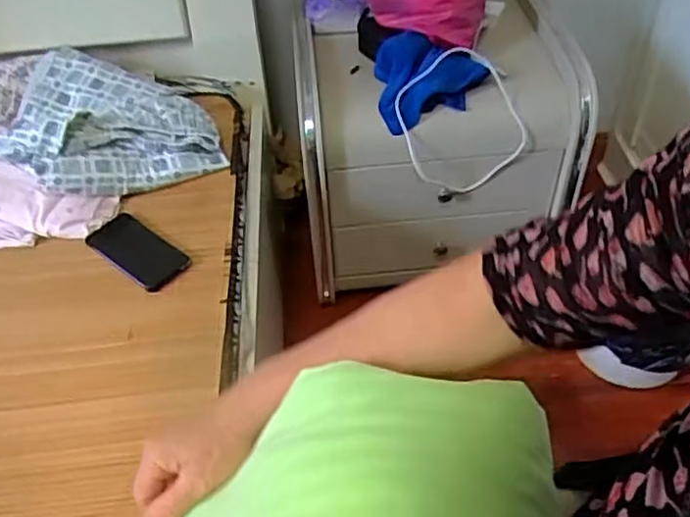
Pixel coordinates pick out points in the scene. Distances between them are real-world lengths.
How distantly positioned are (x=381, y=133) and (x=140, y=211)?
407 mm

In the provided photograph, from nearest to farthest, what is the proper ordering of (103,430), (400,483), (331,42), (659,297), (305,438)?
(659,297)
(400,483)
(305,438)
(103,430)
(331,42)

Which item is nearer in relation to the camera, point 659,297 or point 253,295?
point 659,297

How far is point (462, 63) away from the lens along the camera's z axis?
109.4 centimetres

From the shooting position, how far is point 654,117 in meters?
1.388

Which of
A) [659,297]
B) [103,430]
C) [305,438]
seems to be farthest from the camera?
[103,430]

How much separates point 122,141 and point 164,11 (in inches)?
11.69

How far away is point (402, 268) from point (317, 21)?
0.492m

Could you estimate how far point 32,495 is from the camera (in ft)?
2.260

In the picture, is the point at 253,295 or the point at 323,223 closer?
the point at 253,295

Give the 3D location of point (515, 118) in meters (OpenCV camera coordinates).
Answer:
(0.279, -0.230, 1.111)

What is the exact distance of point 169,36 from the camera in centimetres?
121.1

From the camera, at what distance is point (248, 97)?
4.017ft

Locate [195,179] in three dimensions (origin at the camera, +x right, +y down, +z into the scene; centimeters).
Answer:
(-23.0, -12.2, 102.6)

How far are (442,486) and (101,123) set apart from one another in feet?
2.683

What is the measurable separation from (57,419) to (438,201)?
27.82 inches

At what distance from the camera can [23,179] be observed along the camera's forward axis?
96.2 centimetres

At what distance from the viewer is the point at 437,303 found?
452 mm

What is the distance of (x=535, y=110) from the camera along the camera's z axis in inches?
43.61

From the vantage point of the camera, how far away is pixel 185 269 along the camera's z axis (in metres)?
0.911

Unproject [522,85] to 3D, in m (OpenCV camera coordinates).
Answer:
(0.293, -0.284, 1.117)

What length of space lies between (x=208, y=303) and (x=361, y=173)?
0.391 m

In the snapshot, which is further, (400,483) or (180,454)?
(180,454)
